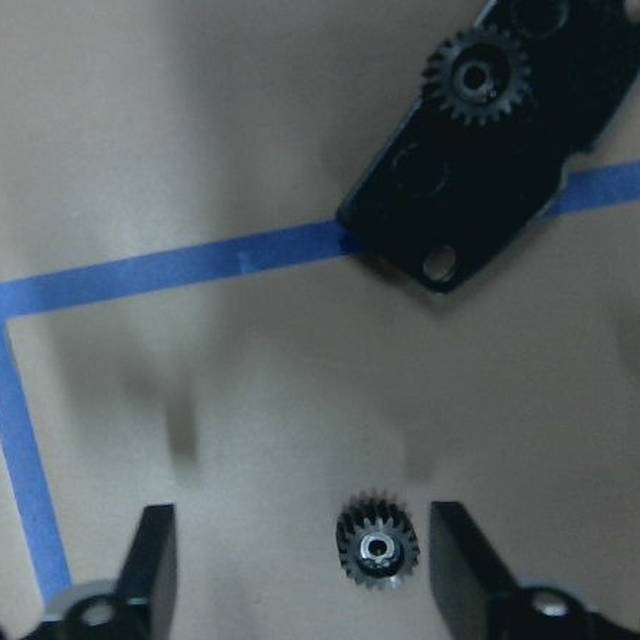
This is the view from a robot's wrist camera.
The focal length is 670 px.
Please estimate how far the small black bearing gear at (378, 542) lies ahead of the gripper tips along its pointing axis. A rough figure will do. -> ~2 cm
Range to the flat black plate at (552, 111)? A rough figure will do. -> ~16 cm
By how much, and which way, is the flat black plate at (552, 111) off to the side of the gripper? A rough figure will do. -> 6 cm right
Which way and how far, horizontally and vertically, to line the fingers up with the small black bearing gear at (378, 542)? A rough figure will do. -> 2 cm right, 1 cm down
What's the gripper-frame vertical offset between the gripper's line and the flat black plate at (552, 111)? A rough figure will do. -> 10 cm up
